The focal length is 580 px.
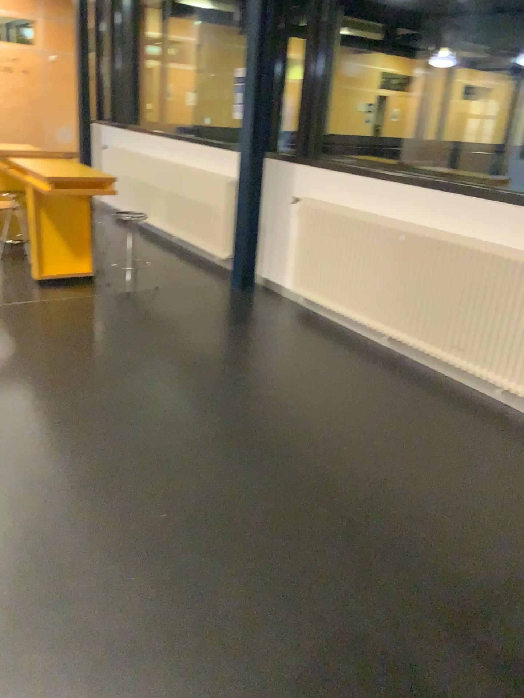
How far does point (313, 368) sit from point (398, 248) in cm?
97

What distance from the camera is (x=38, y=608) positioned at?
1727 mm

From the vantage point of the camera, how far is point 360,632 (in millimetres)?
1747

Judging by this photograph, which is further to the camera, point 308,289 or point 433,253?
point 308,289

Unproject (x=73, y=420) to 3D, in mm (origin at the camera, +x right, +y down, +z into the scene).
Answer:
(-880, 369, 2727)

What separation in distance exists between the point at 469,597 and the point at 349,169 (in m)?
3.08

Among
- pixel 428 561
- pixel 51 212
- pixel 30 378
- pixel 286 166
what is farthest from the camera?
pixel 286 166

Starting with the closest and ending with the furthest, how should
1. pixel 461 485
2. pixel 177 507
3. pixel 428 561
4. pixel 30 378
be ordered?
1. pixel 428 561
2. pixel 177 507
3. pixel 461 485
4. pixel 30 378

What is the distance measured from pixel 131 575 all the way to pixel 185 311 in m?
2.63

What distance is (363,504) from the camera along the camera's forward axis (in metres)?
2.33

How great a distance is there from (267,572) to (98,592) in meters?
0.54

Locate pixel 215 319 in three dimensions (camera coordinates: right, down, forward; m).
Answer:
(-0.33, -0.16, 4.21)

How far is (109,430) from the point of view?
105 inches

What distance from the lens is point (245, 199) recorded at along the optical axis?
15.5 ft

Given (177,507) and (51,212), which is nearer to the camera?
(177,507)

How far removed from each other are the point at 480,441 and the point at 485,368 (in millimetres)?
592

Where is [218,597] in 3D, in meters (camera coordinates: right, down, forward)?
(-0.13, 0.80, 1.82)

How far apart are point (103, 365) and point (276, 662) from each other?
2.07 metres

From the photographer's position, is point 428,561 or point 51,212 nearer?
point 428,561

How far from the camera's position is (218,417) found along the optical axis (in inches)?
114

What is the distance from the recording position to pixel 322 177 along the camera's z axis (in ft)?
14.6

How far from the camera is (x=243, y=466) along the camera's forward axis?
2.51 metres

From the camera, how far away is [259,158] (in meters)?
4.64
